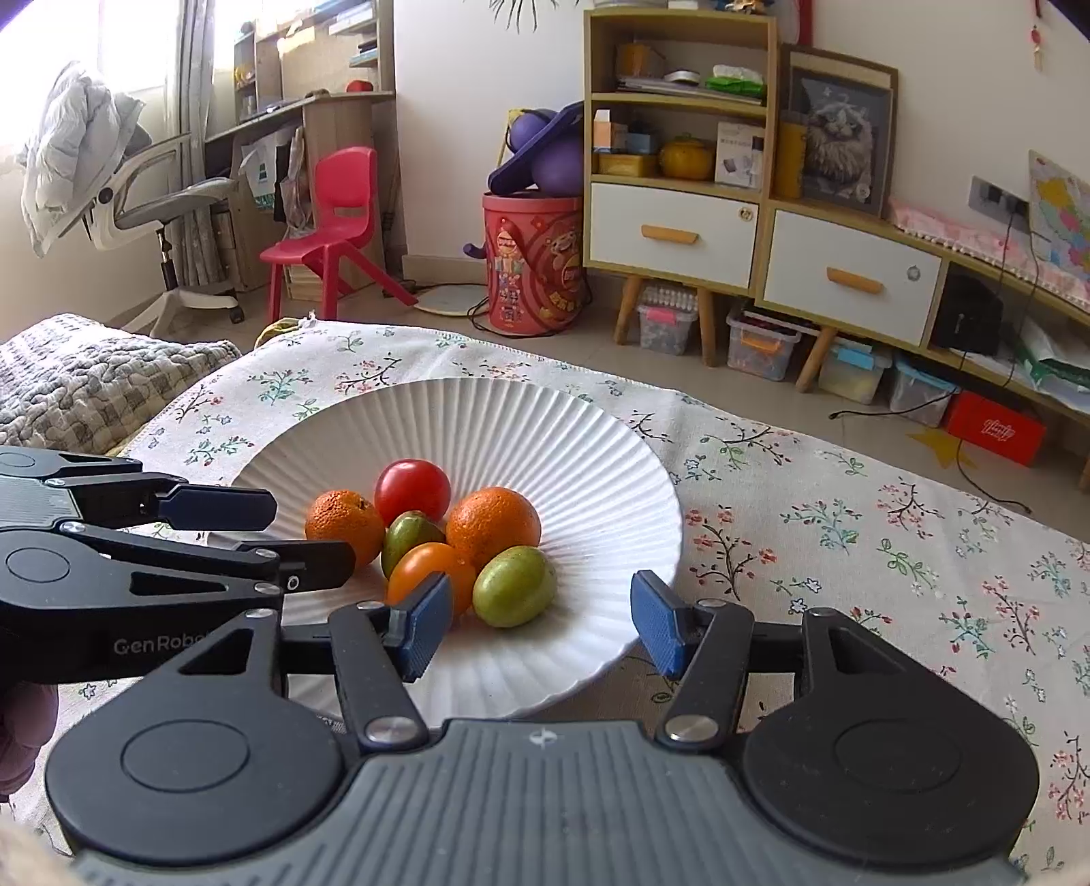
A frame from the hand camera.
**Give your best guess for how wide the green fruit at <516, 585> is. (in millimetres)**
32 mm

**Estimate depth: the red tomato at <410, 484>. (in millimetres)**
231 mm

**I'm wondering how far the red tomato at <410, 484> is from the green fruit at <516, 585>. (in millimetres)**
81 mm

